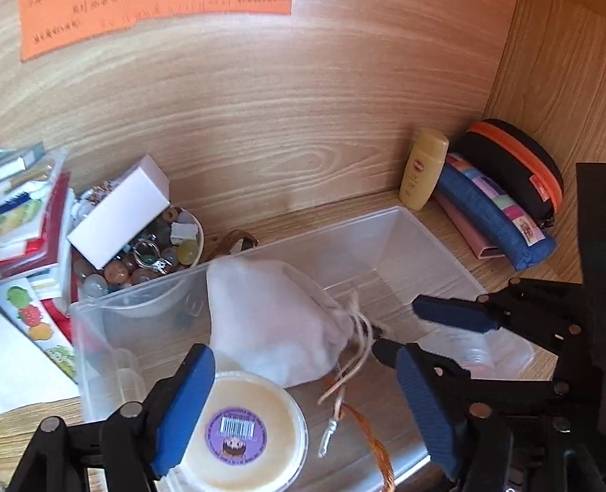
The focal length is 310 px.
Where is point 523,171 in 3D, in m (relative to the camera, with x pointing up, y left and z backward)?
(0.093, -0.258, -0.286)

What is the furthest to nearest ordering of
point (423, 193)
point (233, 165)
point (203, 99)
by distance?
point (423, 193)
point (233, 165)
point (203, 99)

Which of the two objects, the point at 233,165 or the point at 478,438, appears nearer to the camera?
the point at 478,438

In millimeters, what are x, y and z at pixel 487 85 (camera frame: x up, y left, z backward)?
(236, -260, -336)

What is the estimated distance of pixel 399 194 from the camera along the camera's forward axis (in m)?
0.385

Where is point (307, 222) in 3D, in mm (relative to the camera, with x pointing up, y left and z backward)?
(27, -5, -340)

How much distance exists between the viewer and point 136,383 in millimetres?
178

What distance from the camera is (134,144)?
21.2 centimetres

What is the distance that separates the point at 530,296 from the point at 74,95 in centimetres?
33.4

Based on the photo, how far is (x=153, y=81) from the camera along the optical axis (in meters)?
0.188

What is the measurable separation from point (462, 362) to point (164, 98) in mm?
281

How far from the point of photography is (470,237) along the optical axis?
33.2 centimetres

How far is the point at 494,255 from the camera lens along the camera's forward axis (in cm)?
31.5

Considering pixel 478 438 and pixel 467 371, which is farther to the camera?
pixel 467 371

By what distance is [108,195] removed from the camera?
0.536 ft

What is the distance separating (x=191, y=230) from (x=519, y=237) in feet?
1.056

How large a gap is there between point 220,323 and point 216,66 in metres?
0.191

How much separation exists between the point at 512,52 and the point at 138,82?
1.468 ft

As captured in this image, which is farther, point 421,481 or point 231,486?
point 421,481

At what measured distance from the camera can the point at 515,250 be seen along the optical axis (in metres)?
0.269

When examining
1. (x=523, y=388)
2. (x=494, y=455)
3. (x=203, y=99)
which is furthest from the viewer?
(x=203, y=99)

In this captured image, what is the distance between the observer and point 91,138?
0.188 m

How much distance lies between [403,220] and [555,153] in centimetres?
26.9
